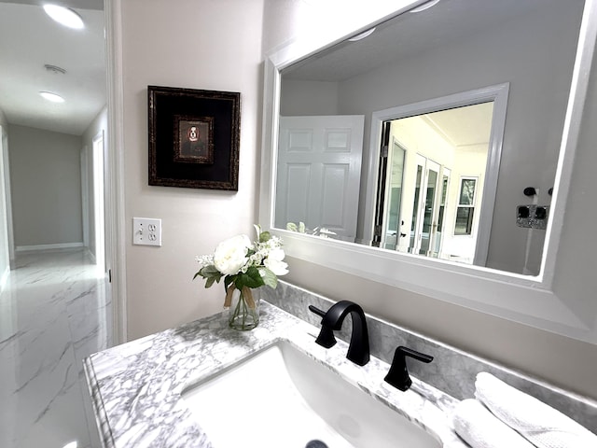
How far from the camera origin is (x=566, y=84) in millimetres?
431

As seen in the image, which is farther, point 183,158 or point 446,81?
point 183,158

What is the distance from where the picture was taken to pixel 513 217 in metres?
0.51

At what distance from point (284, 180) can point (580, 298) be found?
2.77 ft

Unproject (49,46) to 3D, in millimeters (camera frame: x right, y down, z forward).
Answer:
(-2021, -1445, 1938)

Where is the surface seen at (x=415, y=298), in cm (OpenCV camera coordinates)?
(30, 19, 61)

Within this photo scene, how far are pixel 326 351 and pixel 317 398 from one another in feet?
0.40

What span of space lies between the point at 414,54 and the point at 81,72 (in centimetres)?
318

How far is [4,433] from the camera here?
1222mm

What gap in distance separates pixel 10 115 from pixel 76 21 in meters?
3.80

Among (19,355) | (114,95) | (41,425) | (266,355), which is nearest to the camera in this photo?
(266,355)

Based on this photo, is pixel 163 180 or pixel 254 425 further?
pixel 163 180

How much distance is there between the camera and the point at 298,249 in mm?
904

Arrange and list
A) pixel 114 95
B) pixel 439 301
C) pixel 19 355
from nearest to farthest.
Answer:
pixel 439 301 → pixel 114 95 → pixel 19 355

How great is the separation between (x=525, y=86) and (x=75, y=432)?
2278 mm

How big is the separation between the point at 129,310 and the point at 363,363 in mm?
977

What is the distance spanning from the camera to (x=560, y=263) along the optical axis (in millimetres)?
428

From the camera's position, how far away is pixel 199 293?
1064 mm

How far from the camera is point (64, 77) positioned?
2.48 m

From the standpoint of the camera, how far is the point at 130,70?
92 centimetres

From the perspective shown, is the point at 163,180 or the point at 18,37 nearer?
the point at 163,180

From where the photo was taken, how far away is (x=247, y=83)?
0.99m

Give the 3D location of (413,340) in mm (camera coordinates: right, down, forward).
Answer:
(282, 284, 583)
